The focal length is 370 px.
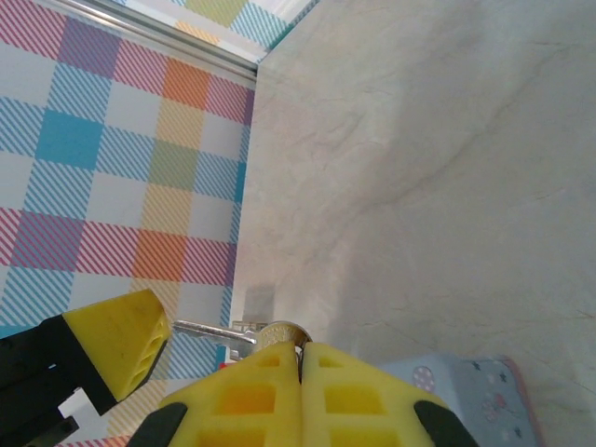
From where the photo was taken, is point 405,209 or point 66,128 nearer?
point 405,209

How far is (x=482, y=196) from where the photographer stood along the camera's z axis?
0.285 meters

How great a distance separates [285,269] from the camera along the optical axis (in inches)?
20.36

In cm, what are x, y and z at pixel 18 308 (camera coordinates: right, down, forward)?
(-42.0, 12.8, 55.2)

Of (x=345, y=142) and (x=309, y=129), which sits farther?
(x=309, y=129)

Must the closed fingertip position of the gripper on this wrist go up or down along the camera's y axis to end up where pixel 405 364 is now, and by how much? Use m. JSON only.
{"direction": "down", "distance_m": 0.053}

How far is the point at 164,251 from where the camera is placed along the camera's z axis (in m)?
0.678

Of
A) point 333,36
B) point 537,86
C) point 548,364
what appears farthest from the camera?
point 333,36

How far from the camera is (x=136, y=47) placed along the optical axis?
69.4cm

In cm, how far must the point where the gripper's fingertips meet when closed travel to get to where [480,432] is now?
16.3

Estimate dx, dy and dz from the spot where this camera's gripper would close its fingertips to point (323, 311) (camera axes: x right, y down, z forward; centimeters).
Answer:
(3.4, 6.7, 33.6)

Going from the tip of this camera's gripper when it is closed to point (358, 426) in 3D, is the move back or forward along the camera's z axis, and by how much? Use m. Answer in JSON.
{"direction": "back", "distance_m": 0.034}

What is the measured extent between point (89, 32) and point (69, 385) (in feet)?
2.213

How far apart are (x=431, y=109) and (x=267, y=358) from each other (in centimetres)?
32.5

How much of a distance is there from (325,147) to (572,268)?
31.6 cm

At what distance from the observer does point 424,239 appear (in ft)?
1.067

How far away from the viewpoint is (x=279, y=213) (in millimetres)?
558

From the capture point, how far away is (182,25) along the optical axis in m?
0.701

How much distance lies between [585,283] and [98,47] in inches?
30.53

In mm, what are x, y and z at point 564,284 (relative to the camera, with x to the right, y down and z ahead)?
(171, 38, 229)

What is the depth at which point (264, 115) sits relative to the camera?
0.675 m

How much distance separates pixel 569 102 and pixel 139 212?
62.9cm

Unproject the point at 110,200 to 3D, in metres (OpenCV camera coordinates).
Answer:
(-0.322, -0.042, 0.639)

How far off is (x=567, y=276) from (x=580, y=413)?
0.080m

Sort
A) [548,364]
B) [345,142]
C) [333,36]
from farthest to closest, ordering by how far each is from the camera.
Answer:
1. [333,36]
2. [345,142]
3. [548,364]

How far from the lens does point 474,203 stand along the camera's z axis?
29.0 centimetres

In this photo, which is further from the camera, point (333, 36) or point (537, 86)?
point (333, 36)
